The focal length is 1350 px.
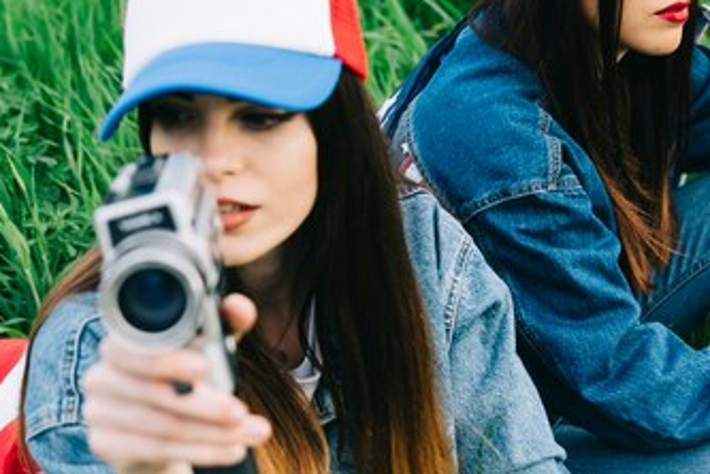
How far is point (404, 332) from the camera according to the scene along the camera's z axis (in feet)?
5.03

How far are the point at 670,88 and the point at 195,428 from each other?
50.9 inches

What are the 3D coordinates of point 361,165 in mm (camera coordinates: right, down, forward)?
(7, -78, 1475)

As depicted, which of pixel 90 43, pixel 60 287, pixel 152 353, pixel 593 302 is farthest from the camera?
pixel 90 43

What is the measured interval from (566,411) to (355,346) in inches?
19.2

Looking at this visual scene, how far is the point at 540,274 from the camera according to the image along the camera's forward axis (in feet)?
6.04

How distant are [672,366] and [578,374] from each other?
0.13m

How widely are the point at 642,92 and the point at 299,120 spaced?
35.2 inches

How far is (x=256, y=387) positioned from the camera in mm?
1493

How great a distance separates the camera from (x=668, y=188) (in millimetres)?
2177

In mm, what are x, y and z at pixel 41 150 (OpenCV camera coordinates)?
(-572, -159, 2530)

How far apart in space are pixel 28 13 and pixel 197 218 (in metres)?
1.92

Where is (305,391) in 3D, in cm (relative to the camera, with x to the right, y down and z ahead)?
(-6, 18, 159)

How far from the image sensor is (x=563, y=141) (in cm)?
188

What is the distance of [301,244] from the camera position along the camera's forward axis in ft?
5.10

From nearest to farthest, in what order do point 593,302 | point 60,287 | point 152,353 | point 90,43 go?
point 152,353
point 60,287
point 593,302
point 90,43

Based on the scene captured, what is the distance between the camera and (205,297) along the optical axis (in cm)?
100

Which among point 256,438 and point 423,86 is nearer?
point 256,438

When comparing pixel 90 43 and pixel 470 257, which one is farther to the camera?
pixel 90 43

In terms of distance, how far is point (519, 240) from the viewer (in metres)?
1.83

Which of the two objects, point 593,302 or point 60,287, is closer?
point 60,287

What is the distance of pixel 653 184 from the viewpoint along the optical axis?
2.15m

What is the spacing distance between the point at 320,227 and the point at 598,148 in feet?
2.10
